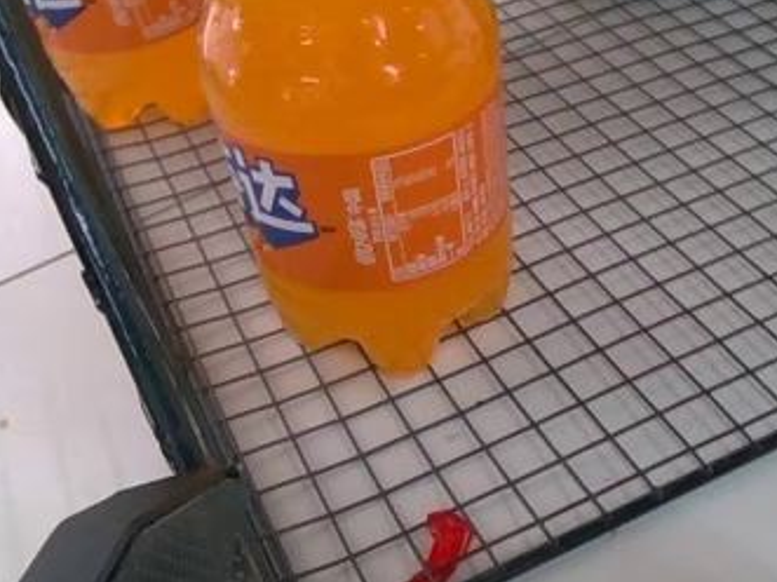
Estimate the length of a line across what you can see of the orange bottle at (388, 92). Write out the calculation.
True span ≈ 5.9 cm
Edge pixels: (213, 119), (501, 75)
Span in the image = √((501 − 213)² + (119 − 75)²) = 291 px
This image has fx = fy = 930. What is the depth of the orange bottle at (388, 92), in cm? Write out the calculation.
Distance = focal length × true span / span in the image = 930 × 5.9 / 291 = 18.9 cm
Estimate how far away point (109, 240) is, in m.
0.112
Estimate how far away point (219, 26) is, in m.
0.176
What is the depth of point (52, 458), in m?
0.225
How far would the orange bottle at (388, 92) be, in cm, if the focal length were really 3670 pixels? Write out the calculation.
Distance = focal length × true span / span in the image = 3670 × 5.9 / 291 = 74.4 cm
